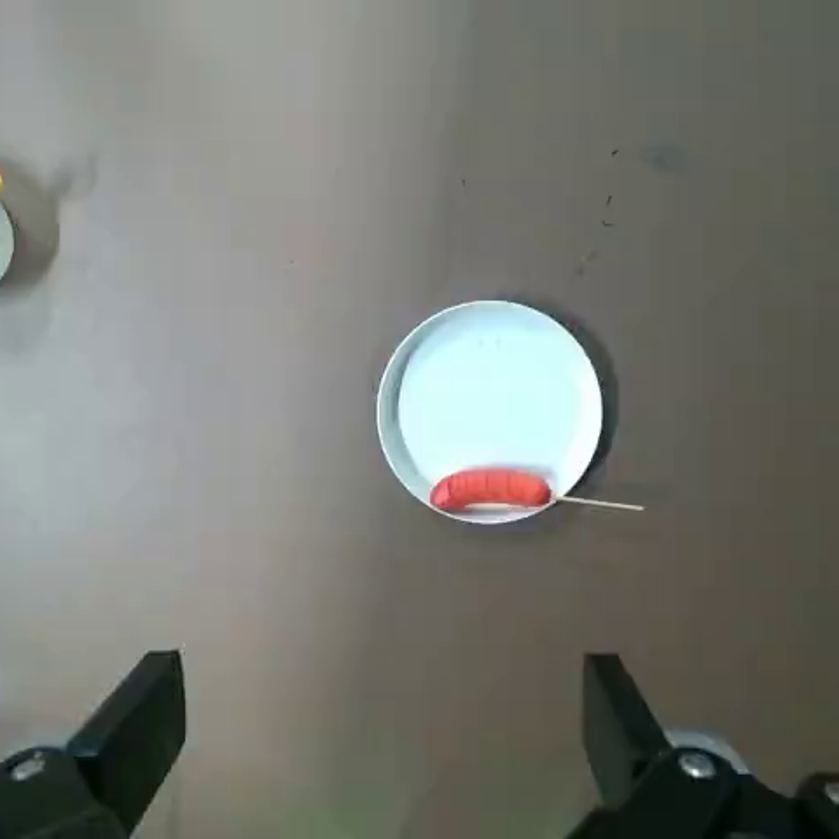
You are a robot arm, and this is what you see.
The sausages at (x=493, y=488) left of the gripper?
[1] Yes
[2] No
[2] No
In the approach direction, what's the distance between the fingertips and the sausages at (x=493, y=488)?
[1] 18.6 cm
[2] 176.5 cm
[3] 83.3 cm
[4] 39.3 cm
[4] 39.3 cm
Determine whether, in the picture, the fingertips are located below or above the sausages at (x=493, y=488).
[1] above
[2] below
[2] below
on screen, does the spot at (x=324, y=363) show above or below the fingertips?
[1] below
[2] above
[2] above
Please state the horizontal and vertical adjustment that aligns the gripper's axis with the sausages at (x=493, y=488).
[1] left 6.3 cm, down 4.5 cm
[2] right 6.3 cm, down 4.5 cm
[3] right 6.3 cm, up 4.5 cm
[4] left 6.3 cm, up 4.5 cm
[2] right 6.3 cm, down 4.5 cm
